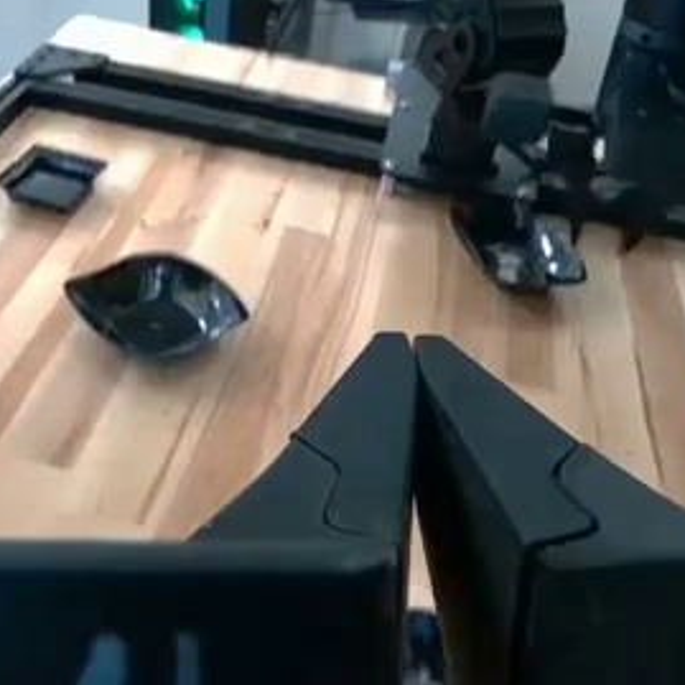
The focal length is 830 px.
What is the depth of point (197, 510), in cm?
41.4
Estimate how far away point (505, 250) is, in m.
0.593
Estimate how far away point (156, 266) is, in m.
0.522
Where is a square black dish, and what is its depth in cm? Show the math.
Position in the image: (49, 176)
Edge pixels: (9, 169), (91, 189)
Size in the image = sqrt((91 - 9)^2 + (189 - 169)^2) = 84 px
Real size: about 6.2 cm
Depth = focal length * real size / size in the image = 830 * 6.2 / 84 = 61.3 cm
